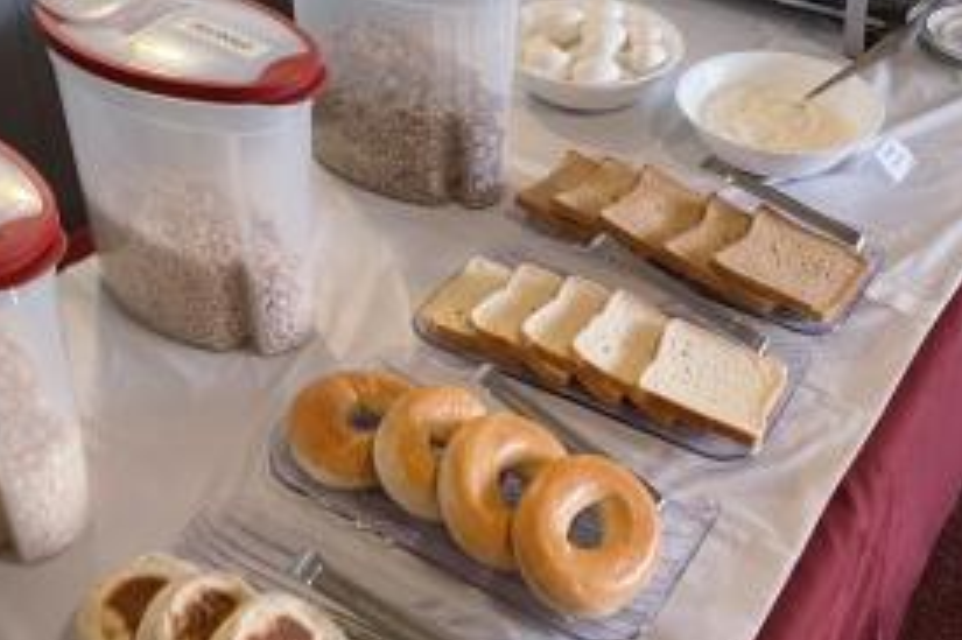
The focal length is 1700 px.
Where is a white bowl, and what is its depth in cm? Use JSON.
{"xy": [785, 85], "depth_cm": 166.3}
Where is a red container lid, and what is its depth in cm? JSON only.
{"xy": [176, 40], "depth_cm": 120.5}
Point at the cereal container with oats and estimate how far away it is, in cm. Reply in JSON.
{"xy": [190, 152], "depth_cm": 119.2}
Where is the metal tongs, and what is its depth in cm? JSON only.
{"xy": [362, 610], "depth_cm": 107.5}
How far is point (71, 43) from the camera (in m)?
1.202
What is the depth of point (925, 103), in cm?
168.2
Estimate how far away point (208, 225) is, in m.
1.241
